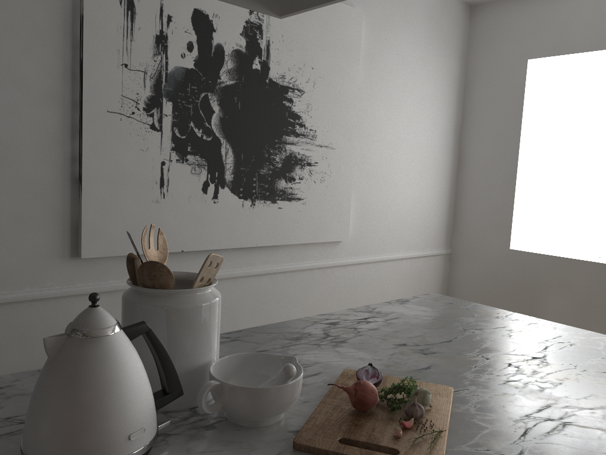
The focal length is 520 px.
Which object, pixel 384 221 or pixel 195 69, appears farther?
pixel 384 221

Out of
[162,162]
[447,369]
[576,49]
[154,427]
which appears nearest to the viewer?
[154,427]

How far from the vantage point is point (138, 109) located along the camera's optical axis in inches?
86.0

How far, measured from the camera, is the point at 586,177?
3.59 metres

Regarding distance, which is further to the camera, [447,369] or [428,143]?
[428,143]

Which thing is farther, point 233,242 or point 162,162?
point 233,242

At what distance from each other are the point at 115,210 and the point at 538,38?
285 centimetres

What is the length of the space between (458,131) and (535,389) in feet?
9.88

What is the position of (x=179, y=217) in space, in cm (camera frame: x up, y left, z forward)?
(4, 56, 237)

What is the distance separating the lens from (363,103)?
312 centimetres

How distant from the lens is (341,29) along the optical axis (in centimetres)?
289

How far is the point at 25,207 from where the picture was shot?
78.0 inches

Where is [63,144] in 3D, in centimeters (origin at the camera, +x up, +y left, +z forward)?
(32, 93, 204)

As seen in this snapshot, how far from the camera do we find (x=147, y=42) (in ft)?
7.14

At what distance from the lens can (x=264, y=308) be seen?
2.80 meters

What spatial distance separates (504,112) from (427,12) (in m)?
0.85

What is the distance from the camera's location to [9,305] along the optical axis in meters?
1.98

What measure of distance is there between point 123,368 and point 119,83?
5.56 feet

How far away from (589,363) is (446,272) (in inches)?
107

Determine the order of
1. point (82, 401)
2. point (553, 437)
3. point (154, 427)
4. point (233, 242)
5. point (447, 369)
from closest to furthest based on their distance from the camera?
point (82, 401)
point (154, 427)
point (553, 437)
point (447, 369)
point (233, 242)

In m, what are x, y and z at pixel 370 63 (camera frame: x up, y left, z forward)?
(0.97, -0.40, 3.13)

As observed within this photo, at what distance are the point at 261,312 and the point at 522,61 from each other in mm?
2386

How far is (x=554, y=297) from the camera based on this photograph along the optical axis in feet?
11.1
